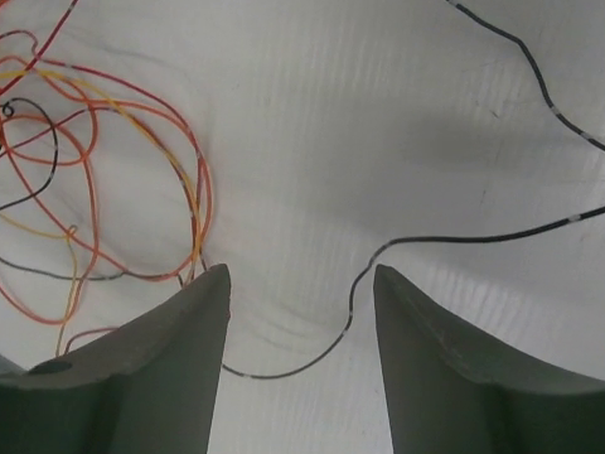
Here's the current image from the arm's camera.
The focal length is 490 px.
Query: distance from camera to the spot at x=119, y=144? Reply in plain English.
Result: That's 24 centimeters.
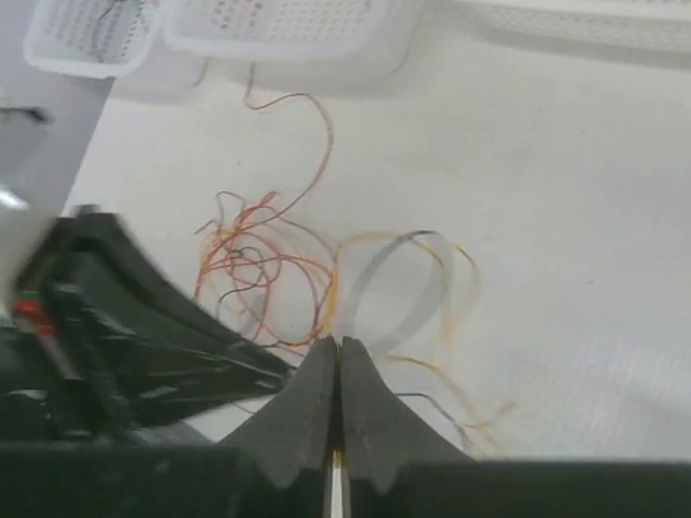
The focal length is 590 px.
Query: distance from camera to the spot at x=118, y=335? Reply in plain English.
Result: That's 25 centimeters.
